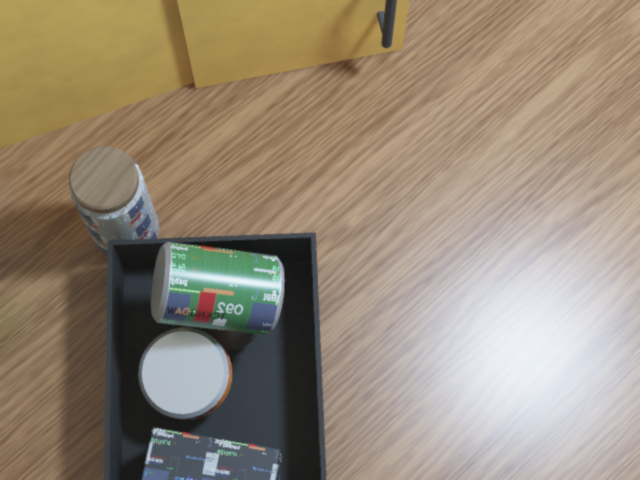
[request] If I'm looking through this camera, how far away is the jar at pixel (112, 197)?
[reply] 1.101 m
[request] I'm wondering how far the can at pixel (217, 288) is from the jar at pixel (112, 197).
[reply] 0.129 m
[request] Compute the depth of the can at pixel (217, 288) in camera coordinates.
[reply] 1.081 m
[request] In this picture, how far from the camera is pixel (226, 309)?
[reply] 1.088 m
